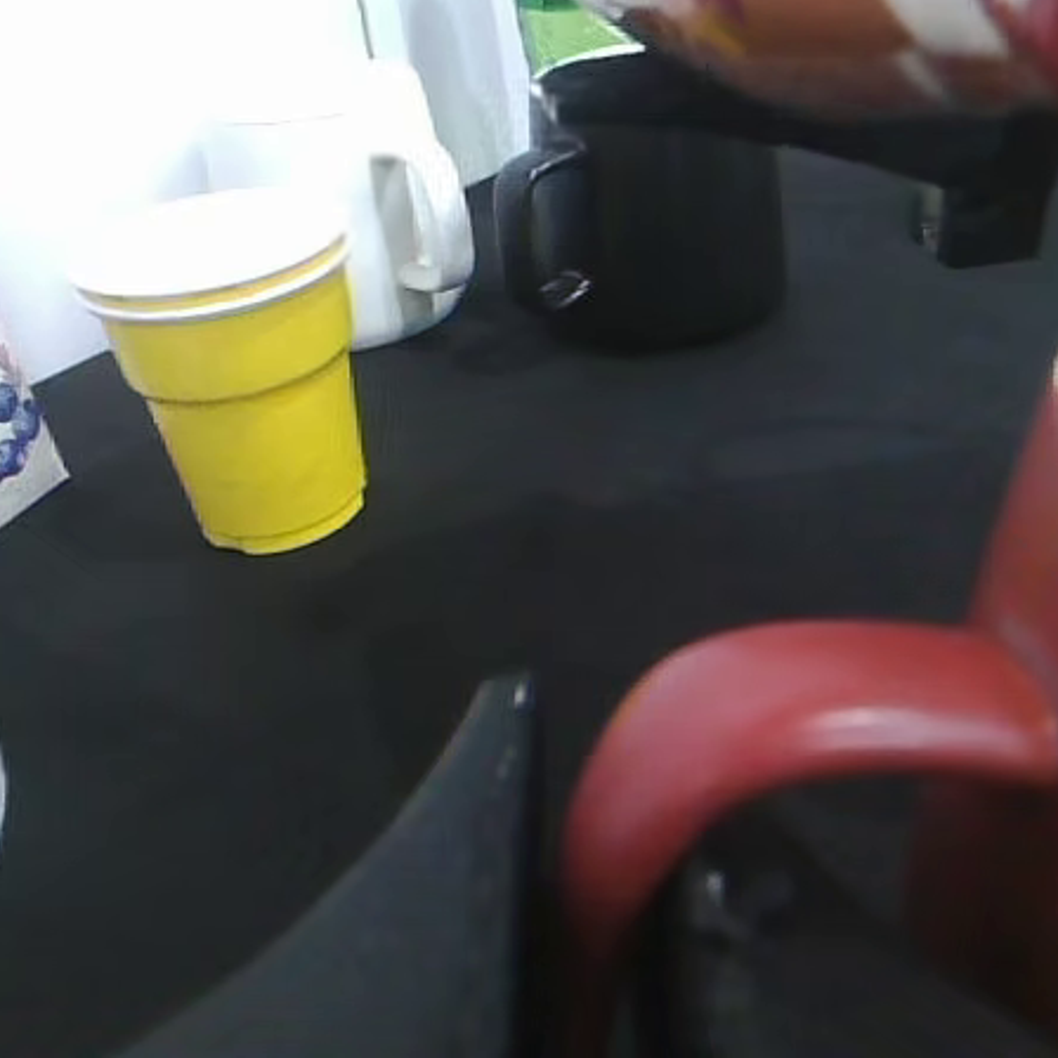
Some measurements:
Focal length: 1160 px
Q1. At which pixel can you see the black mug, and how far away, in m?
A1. [664, 234], 0.382 metres

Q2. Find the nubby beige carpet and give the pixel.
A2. Nubby beige carpet not visible

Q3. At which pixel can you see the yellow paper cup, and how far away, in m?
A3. [246, 371], 0.289 metres

